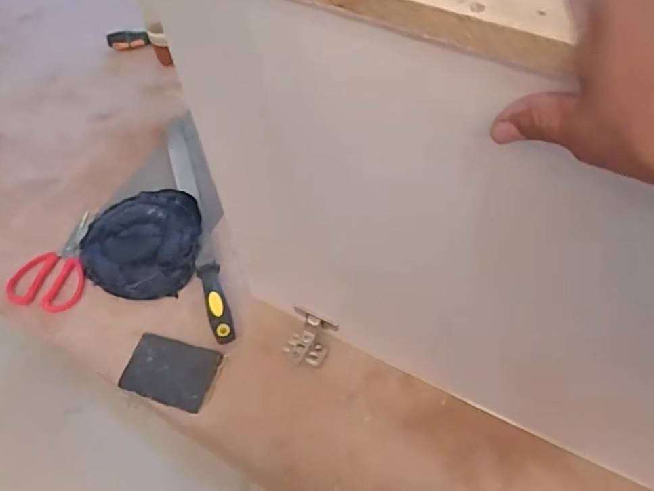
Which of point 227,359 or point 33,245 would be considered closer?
point 227,359

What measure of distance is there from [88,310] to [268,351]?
0.250m

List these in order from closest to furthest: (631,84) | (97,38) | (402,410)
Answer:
(631,84), (402,410), (97,38)

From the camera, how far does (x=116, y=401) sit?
137.1cm

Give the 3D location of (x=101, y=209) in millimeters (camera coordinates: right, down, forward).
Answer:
(-339, -55, 819)

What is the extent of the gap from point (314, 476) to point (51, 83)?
2.563ft

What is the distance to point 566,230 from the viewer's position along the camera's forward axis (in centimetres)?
47.1

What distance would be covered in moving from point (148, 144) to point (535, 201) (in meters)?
0.612

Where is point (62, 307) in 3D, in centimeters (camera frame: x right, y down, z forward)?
(-35.4, 8.3, 72.5)

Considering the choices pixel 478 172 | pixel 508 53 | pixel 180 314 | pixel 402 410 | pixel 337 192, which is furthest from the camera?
pixel 180 314

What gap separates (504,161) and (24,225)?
26.92 inches

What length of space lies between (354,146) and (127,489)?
114.0 centimetres

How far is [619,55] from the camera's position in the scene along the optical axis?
221 millimetres

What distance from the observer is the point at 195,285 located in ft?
2.415

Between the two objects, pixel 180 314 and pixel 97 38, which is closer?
pixel 180 314

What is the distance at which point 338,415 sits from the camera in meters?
0.641

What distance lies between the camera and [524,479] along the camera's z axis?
1.968 feet

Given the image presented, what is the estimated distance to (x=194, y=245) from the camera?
759mm

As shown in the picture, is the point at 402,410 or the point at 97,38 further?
the point at 97,38

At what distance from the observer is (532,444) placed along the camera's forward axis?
0.608 metres

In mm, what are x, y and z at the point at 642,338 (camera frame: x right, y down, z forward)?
(257, 75, 444)

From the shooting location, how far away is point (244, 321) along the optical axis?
0.708m
